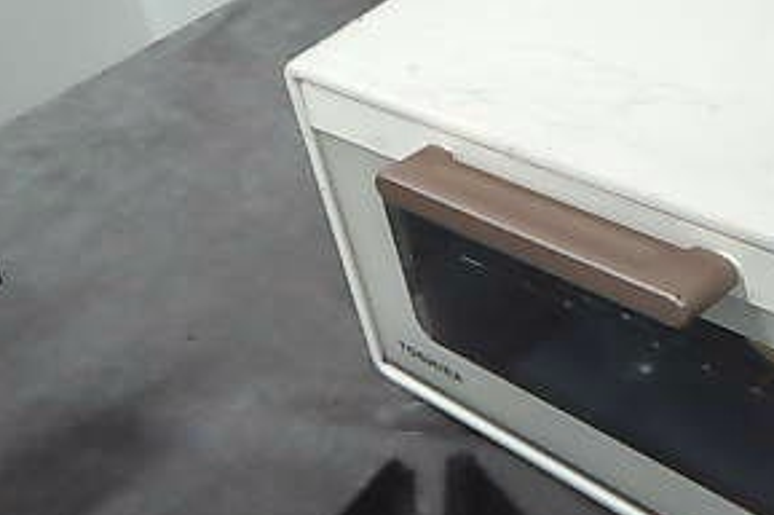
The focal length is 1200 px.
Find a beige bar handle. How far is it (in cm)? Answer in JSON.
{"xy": [665, 280], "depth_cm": 36.5}
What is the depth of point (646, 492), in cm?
49.2
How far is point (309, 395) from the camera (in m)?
0.629
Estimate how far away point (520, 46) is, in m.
0.467
